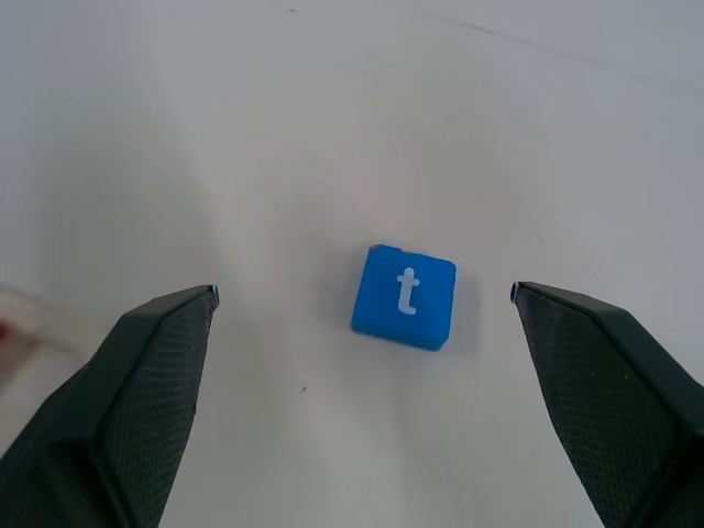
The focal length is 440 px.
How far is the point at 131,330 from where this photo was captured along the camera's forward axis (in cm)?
7.0

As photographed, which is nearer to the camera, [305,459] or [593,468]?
[593,468]

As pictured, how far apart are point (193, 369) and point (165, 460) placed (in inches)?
0.76

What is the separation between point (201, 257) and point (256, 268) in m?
0.02

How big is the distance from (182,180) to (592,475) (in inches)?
6.84

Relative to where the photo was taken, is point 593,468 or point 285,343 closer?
point 593,468

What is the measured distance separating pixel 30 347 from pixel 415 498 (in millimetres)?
129

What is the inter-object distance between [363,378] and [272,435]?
0.03 meters

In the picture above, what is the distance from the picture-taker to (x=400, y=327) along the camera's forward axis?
0.477 feet

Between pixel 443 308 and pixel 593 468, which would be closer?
pixel 593 468

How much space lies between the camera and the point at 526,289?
0.10 m

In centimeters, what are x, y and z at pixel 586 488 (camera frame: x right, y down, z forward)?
(4.1, 3.9, 7.3)

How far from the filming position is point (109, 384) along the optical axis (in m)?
0.06

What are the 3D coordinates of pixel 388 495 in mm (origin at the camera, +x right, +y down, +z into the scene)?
(12, 67, 124)

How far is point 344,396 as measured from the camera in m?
0.14

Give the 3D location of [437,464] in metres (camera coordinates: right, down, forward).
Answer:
(0.027, 0.060, 0.129)

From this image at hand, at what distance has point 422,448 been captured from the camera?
132 millimetres

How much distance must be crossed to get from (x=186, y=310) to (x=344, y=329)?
76 mm

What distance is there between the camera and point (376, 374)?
145 millimetres

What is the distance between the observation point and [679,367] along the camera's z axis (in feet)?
0.21

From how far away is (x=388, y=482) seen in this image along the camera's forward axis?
0.13 meters
